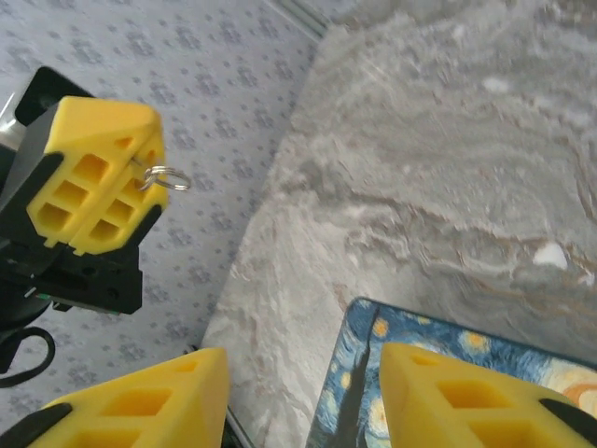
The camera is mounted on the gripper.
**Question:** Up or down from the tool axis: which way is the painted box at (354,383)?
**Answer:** Down

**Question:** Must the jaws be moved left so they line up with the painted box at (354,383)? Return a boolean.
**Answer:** False

